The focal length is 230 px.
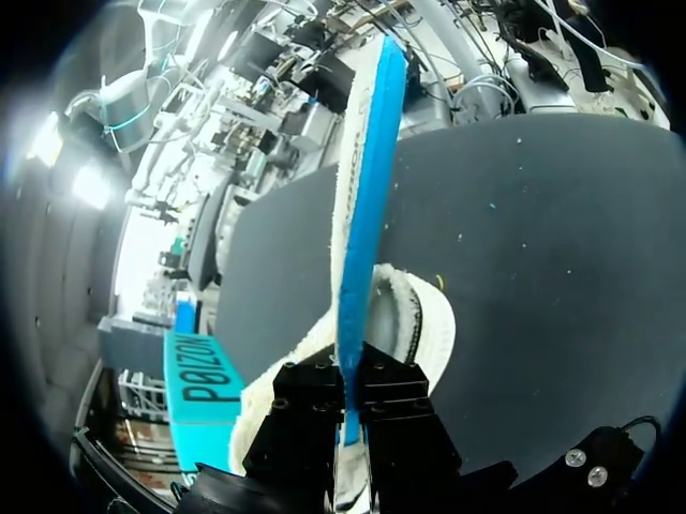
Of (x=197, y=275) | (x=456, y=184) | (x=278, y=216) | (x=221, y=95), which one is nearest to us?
(x=456, y=184)

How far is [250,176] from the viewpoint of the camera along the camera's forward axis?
273.8 cm

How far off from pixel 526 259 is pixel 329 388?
0.139m

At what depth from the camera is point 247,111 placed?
5.050 ft

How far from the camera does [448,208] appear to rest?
0.166m

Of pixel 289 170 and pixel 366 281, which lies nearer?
pixel 366 281

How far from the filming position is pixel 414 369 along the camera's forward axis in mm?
80

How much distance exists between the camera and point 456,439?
4.42 inches

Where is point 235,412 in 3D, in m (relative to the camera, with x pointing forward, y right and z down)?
(0.249, -0.169, 0.221)

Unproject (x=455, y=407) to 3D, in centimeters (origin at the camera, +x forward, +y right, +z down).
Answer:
(12.3, 7.4, 10.1)

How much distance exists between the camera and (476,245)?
0.144m

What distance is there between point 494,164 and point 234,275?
55.1 centimetres

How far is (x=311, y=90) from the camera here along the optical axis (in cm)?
158.1

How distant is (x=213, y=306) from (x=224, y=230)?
1.457 feet

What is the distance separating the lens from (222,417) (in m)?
0.226

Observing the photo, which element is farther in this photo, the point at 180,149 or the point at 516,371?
the point at 180,149

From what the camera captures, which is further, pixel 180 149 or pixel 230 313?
pixel 180 149

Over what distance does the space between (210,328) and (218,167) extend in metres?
3.293

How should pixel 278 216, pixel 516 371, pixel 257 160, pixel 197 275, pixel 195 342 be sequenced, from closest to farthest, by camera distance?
pixel 516 371
pixel 278 216
pixel 195 342
pixel 197 275
pixel 257 160

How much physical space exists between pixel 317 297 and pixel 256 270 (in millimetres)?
206

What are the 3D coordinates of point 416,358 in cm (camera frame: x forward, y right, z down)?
(12.3, 4.0, 5.7)

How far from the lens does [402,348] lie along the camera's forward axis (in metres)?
0.121

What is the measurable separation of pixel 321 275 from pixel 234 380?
0.292 metres
